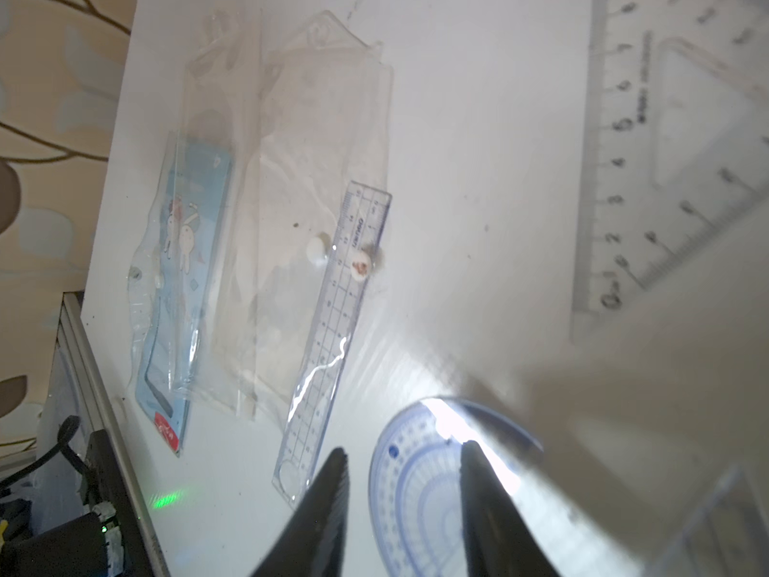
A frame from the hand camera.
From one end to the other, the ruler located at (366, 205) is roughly 15.9cm.
